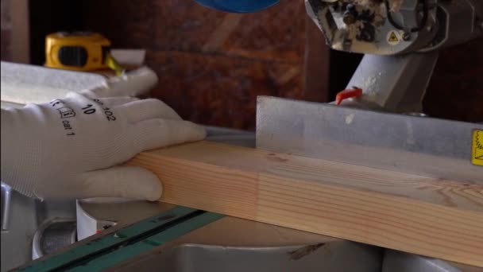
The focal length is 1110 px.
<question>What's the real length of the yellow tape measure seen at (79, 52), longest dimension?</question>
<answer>0.085 meters</answer>
